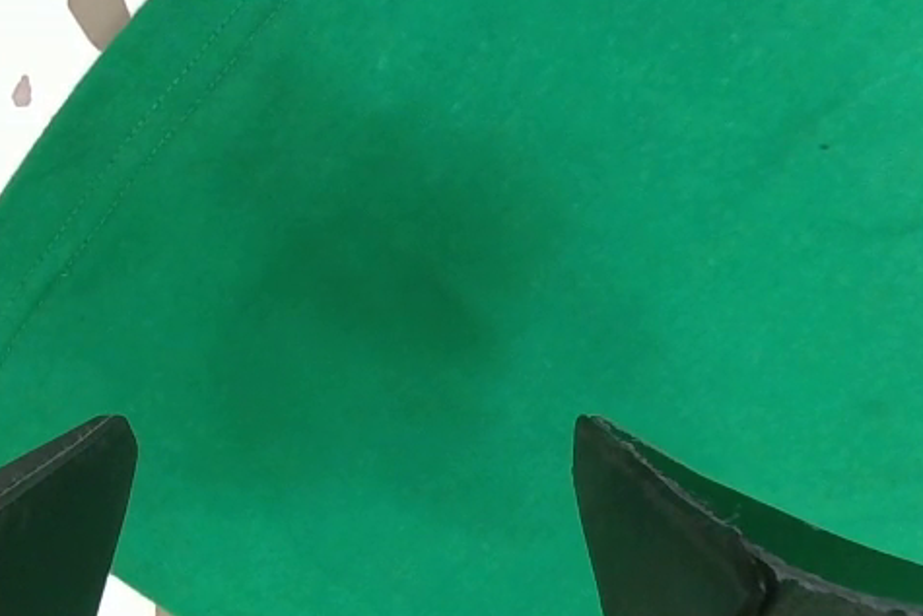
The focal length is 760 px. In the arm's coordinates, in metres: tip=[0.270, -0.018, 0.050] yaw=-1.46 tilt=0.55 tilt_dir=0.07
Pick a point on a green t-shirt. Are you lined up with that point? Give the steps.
Green t-shirt: pixel (498, 136)
Spot straight below the gripper: (352, 359)
Gap right in the picture ≈ 0.034 m
Gap up in the picture ≈ 0.054 m
Picture right, in the arm's axes = (cos(yaw), sin(yaw)) = (cos(-1.46), sin(-1.46)) = (0.111, -0.994)
Picture up, in the arm's axes = (-sin(yaw), cos(yaw)) = (0.994, 0.111)
Move = gap right * picture right + gap up * picture up = 0.034 * (0.111, -0.994) + 0.054 * (0.994, 0.111) = (0.057, -0.028) m
New position = tip + move = (0.270, -0.018) + (0.057, -0.028) = (0.327, -0.046) m
Length of the move = sqrt(0.057^2 + (-0.028)^2) = 0.064 m
Lined up (within 0.02 m)? 0.064 >= 0.02, so no
